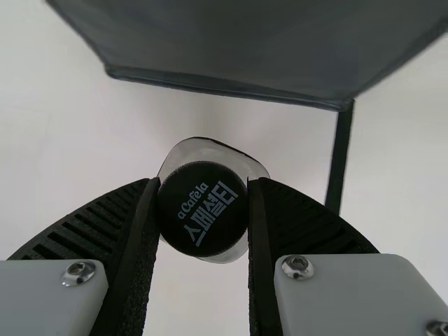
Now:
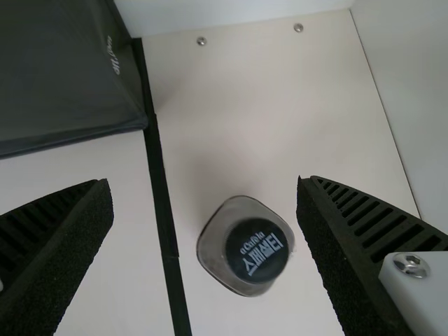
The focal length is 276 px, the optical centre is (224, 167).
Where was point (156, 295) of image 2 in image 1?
hidden
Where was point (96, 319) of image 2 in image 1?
[243, 274]
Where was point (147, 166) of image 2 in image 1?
[332, 150]
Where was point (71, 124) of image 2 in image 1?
[292, 86]
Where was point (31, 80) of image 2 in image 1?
[342, 41]
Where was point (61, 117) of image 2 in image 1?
[298, 77]
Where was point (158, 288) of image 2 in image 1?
hidden
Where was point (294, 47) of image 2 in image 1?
out of view
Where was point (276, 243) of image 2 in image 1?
moved
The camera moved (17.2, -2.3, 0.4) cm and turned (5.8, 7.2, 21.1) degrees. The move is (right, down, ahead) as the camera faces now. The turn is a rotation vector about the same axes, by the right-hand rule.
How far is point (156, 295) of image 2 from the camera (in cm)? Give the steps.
Match in image 1: hidden, so can't triangulate
Estimated depth ≈ 30.6 cm
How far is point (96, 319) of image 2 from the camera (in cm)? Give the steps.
Match in image 1: (243, 274)
Lens distortion: small
Corrected for the turn = (243, 274) rotated by (-5.8, -7.2, -21.1) degrees = (253, 297)
Shift in x = 253 - 96 = 157 px
Pixels from centre = 253 - 224 = 29 px
Depth = (focal length · move right - pixels from centre · move ahead) / shift = (276 · 17.2 - 29 · 0.4) / 157 = (4747.2 - 11.6) / 157 = 4735.6 / 157 = 30.2 cm
